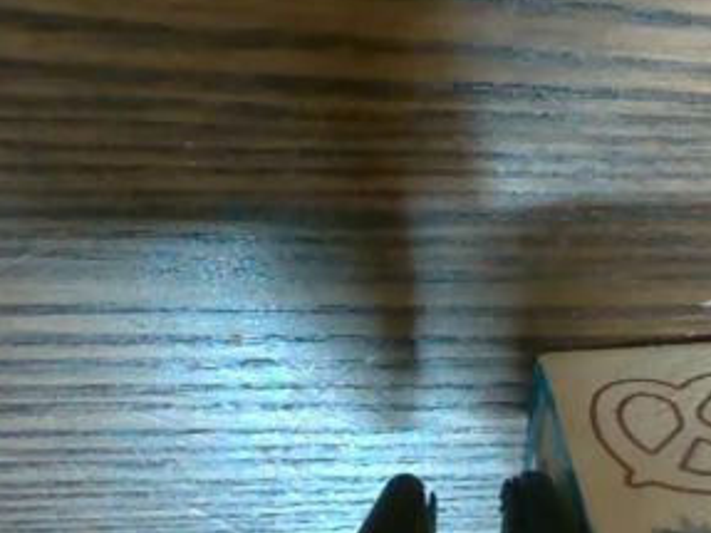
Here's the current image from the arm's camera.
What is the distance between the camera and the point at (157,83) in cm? 7.9
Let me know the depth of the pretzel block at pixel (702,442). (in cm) 8.5
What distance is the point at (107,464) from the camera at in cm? 10.8
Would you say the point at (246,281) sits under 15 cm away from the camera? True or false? true
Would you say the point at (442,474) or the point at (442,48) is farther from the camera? point at (442,474)
